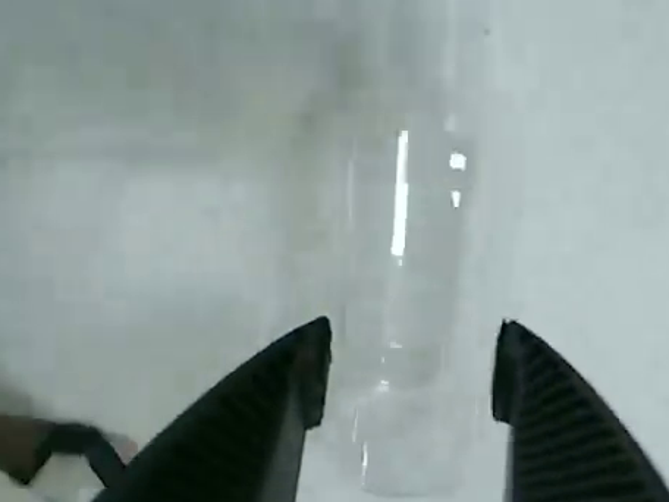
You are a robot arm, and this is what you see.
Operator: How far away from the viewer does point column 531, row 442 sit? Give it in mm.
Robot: Approx. 97 mm
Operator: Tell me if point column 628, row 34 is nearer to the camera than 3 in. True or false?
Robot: False
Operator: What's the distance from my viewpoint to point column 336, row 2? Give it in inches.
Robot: Approx. 5.8 in
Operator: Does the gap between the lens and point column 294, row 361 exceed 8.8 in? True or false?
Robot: False
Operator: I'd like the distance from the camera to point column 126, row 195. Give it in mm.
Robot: Approx. 172 mm
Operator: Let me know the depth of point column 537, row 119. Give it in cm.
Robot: Approx. 15.3 cm
